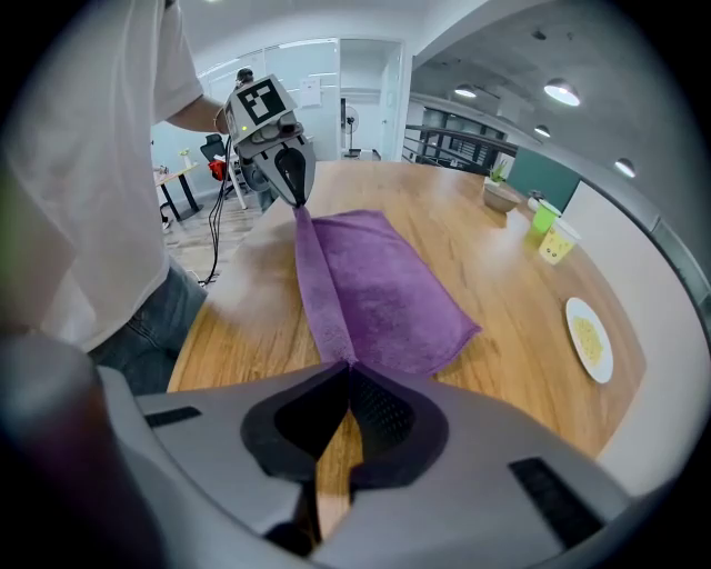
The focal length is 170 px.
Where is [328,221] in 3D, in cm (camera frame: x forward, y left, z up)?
(28.5, 4.5, 10.5)

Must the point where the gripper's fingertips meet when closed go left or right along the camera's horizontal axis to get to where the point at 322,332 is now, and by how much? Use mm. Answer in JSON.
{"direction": "left", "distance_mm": 22}

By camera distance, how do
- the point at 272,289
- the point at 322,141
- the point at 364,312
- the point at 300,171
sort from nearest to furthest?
the point at 364,312
the point at 272,289
the point at 300,171
the point at 322,141

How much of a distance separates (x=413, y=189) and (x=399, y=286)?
360 mm

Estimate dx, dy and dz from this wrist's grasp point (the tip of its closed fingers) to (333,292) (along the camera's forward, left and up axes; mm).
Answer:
(61, 13, 41)

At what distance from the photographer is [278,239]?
266mm

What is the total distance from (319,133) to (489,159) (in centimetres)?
246.4

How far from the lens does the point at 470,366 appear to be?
134 millimetres

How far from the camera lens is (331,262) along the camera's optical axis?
219 mm

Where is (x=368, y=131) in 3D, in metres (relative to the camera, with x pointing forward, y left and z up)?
(3.430, -0.374, 3.820)

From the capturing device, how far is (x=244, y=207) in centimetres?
193.5

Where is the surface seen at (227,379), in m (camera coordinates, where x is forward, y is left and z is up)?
(0.126, 0.124, -0.097)

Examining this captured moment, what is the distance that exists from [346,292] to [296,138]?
0.257m

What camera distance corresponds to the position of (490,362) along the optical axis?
0.133m

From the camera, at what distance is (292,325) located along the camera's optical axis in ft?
0.549

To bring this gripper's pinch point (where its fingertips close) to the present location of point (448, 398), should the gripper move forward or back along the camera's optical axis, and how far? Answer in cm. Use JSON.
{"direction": "back", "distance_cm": 4.8}

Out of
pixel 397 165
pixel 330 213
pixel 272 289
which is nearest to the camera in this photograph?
pixel 272 289

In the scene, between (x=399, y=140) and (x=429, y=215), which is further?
(x=399, y=140)

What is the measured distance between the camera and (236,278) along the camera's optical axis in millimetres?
211

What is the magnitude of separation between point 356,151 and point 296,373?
5.078m

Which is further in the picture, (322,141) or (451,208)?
(322,141)

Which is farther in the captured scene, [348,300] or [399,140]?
[399,140]

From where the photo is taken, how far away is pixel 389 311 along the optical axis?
0.170 metres

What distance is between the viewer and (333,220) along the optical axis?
0.287 meters

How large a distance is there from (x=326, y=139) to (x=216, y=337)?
3.120m

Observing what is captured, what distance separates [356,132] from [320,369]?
5.120 meters

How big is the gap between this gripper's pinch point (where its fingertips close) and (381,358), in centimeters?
5.3
